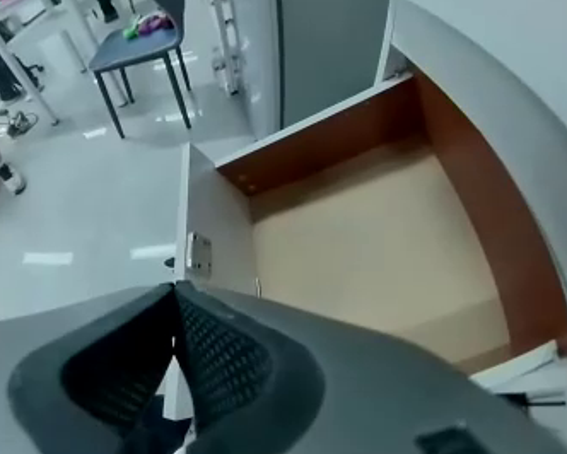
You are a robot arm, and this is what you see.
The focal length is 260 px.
the surface at 397,207 / the surface at 318,268 distance (cm):
12.0
foreground pick, the surface at 72,50 vs the surface at 132,241:
surface at 132,241
real distance the surface at 132,241 to the surface at 301,118 (cm):
70.1
